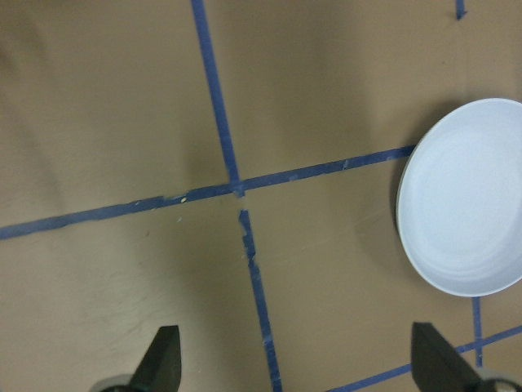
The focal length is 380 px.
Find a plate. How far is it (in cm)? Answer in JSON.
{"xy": [459, 198], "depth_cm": 39.1}
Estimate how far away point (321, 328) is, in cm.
38.2
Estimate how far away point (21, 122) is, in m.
0.284
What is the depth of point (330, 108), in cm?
34.2
